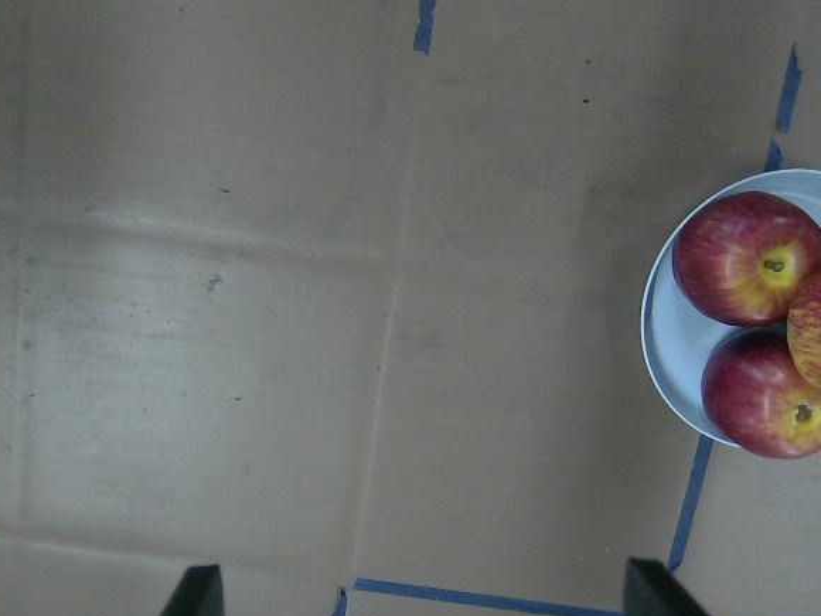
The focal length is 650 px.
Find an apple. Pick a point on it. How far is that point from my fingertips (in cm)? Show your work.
Where the fingertips would meet: pixel (420, 581), depth ≈ 16.0 cm
Apple: pixel (743, 254), depth ≈ 36.6 cm
Forward = object depth - fingertip depth = 36.6 - 16.0 = 20.6 cm
Right of the fingertips ≈ 19.5 cm
Down from the fingertips ≈ -10.6 cm
Straight-line distance = sqrt(forward^2 + right^2 + down^2) = sqrt(20.6^2 + 19.5^2 + (-10.6)^2) = 30.3 cm
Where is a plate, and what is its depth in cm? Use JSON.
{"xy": [681, 336], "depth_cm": 44.3}
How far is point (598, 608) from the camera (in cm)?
48.7
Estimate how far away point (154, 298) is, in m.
0.445
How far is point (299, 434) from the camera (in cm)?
46.3
